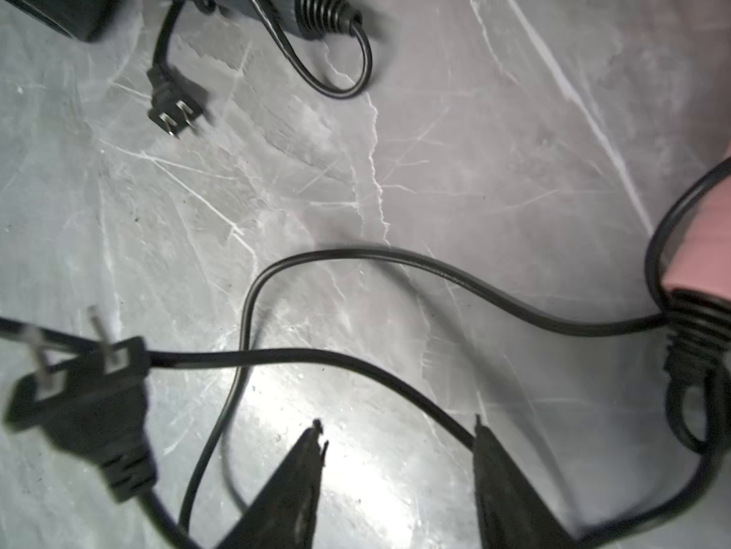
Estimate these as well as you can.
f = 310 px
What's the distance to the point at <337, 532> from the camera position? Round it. 16 cm
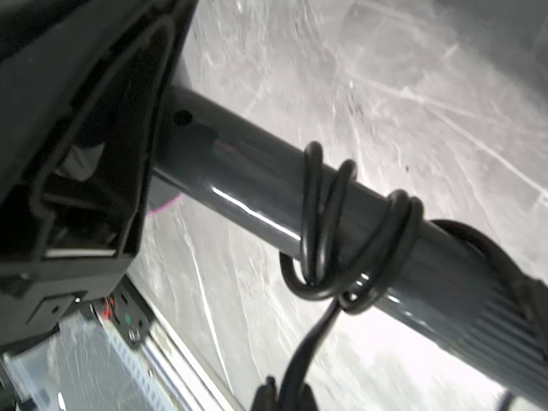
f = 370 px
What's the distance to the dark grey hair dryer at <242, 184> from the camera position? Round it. 12 cm
